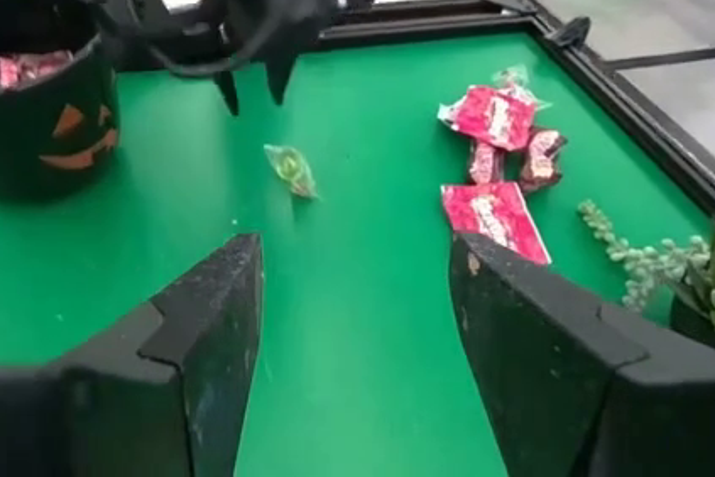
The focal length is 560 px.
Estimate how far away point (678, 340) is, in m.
0.065
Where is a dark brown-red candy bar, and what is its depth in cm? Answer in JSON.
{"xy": [538, 175], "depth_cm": 49.1}
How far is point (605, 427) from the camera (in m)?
0.062
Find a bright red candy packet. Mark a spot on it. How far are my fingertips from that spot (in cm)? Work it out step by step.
Where the fingertips would meet: at (354, 265), depth ≈ 10.9 cm
Bright red candy packet: at (491, 115), depth ≈ 52.9 cm
Forward = object depth - fingertip depth = 52.9 - 10.9 = 42.0 cm
Right of the fingertips ≈ 17.1 cm
Down from the fingertips ≈ -7.1 cm
Distance = sqrt(forward^2 + right^2 + down^2) = sqrt(42.0^2 + 17.1^2 + (-7.1)^2) = 45.9 cm
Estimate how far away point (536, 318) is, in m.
0.074
